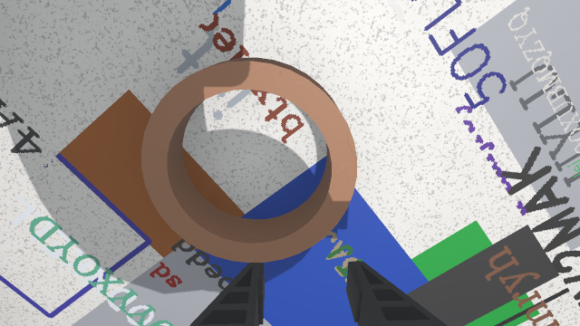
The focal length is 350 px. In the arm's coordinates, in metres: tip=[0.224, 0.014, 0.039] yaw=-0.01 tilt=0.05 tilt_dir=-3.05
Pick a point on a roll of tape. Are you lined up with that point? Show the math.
Roll of tape: at (224, 225)
Going straight down, the gripper lands at: (301, 190)
Gap right in the image ≈ -0.040 m
Gap up in the image ≈ -0.015 m
Image right, in the arm's axes = (cos(yaw), sin(yaw)) = (cos(-0.01), sin(-0.01)) = (1.000, -0.010)
Image up, in the arm's axes = (-sin(yaw), cos(yaw)) = (0.010, 1.000)
Move = gap right · image right + gap up · image up = -0.040 · (1.000, -0.010) + (-0.015) · (0.010, 1.000) = (-0.040, -0.015) m
Target = tip + move = (0.224, 0.014) + (-0.040, -0.015) = (0.184, -0.001) m
Distance to move = √((-0.040)² + (-0.015)²) = 0.043 m
Lined up (within 0.02 m)? 0.043 ≥ 0.02, so no
